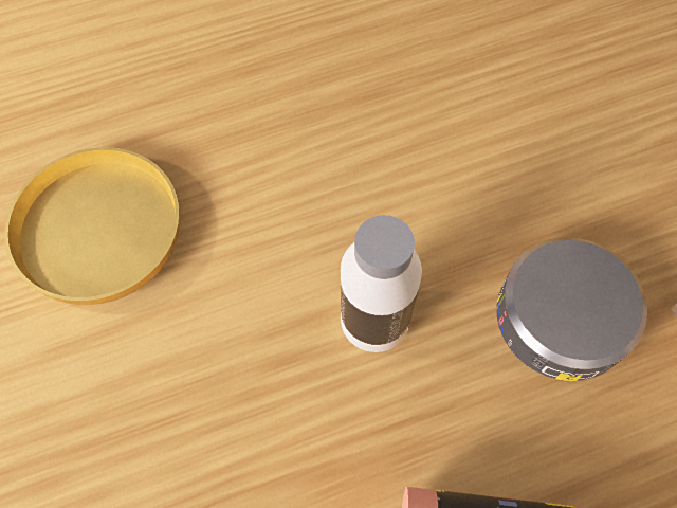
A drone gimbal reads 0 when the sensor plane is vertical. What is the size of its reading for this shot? 65°.
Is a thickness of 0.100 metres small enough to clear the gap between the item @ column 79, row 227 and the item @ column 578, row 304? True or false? True.
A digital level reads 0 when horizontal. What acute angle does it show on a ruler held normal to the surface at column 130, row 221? 90°.
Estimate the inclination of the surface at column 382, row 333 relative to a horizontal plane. 90°.
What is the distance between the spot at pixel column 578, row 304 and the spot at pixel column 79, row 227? 0.327 metres.
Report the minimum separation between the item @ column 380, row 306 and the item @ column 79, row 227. 0.117 metres.
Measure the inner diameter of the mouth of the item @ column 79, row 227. 0.109 metres.
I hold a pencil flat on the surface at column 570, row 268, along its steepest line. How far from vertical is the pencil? 90°.
